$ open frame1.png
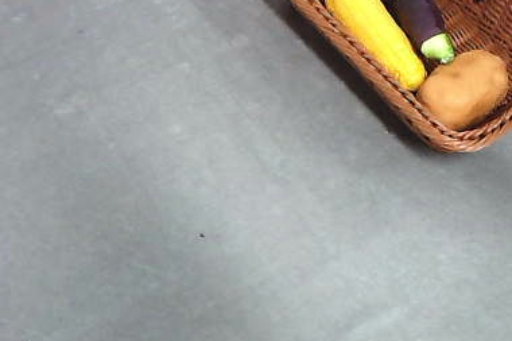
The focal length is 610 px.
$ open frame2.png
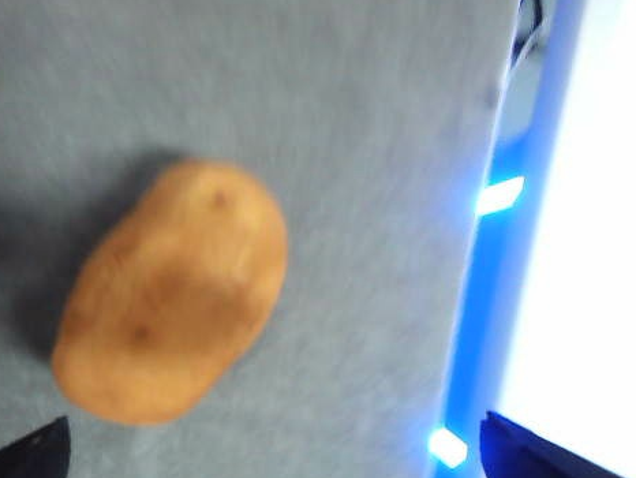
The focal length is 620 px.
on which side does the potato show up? Left.
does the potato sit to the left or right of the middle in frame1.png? Right.
